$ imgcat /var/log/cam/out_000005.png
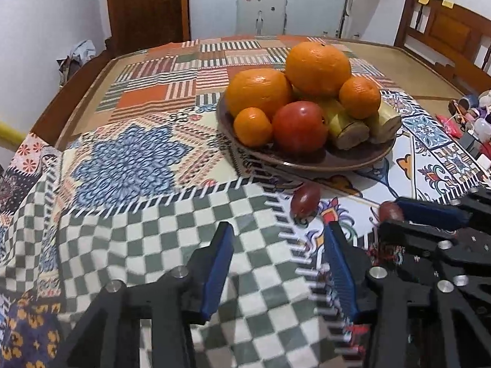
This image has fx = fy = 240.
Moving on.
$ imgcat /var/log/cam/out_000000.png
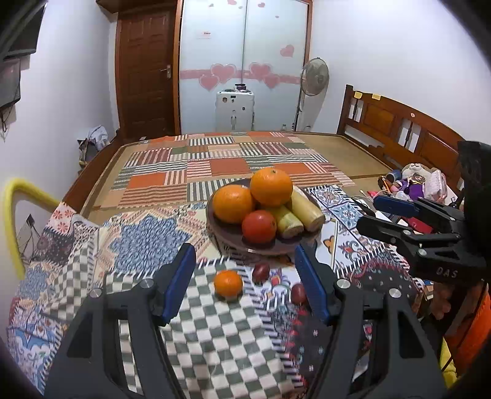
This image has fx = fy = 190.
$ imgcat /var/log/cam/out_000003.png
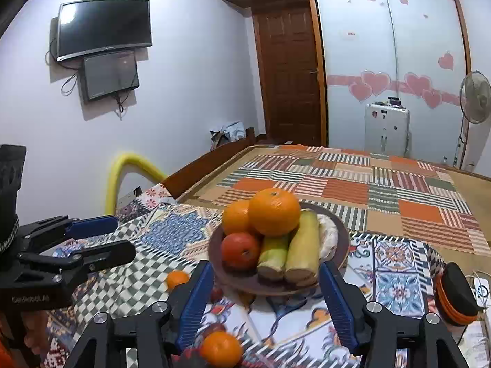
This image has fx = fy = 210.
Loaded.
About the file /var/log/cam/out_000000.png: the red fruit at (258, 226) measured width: 1.9 inches
